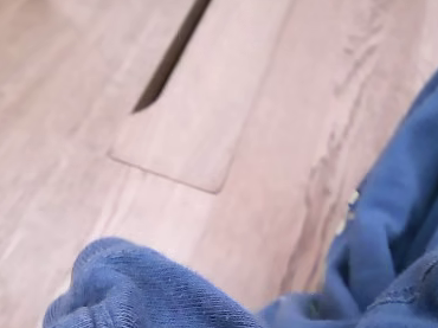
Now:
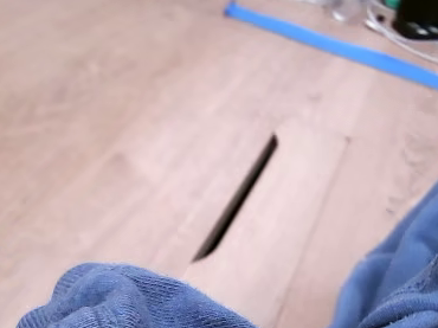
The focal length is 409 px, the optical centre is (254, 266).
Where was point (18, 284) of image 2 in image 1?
out of view
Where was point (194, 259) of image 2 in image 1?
[135, 110]
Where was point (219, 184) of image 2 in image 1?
[157, 26]
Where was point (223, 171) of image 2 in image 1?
[161, 10]
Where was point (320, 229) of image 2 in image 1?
[271, 72]
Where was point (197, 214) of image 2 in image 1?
[134, 61]
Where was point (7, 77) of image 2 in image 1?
out of view
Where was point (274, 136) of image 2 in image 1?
out of view
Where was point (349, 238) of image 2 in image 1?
[303, 82]
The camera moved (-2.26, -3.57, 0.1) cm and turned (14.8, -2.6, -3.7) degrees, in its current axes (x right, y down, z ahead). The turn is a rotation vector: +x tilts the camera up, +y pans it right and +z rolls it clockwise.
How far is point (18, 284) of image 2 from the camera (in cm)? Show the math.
Same point in image 1: out of view, so can't triangulate
Depth by eye ~ 30.8 cm
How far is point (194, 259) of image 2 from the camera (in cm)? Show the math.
Same point in image 1: (135, 110)
Lens distortion: small
Corrected for the turn = (135, 110) rotated by (-14.8, 2.6, 3.7) degrees = (168, 217)
Disparity in y = 217 - 259 = -42 px
Pixels from centre = 217 - 266 = -49 px
Depth = (focal length * move down - pixels from centre * move ahead) / disparity = (409 * (-3.57) - (-49) * 0.1) / (-42) = (-1460.13 - (-4.9)) / (-42) = -1455.23 / (-42) = 34.6 cm
